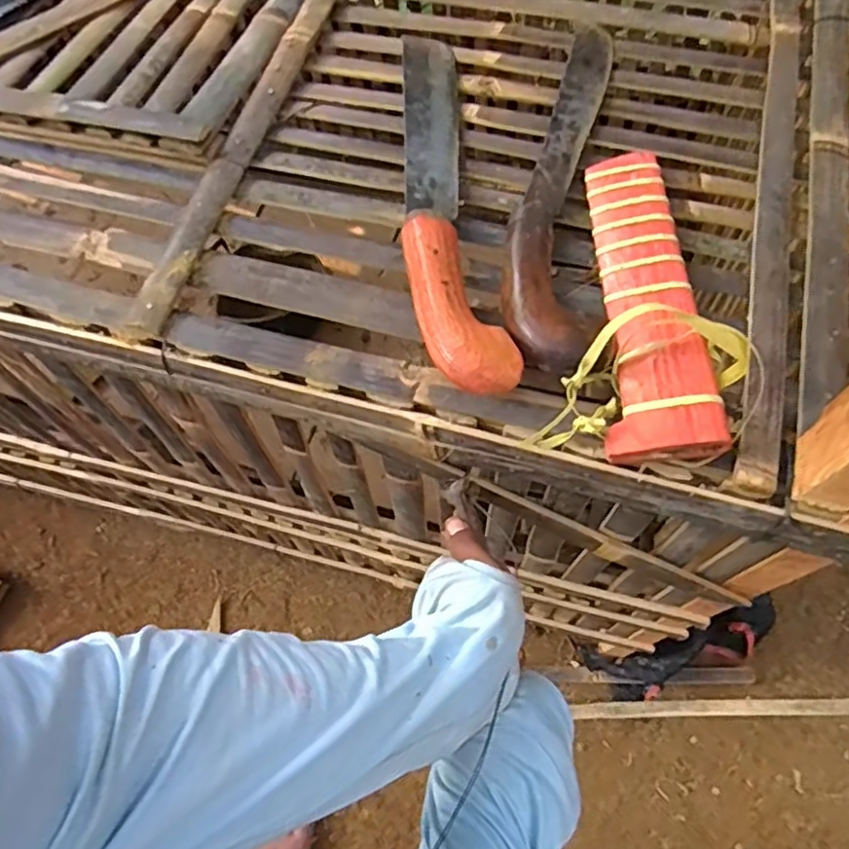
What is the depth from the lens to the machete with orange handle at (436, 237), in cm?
50.7
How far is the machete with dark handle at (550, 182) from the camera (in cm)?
51.3
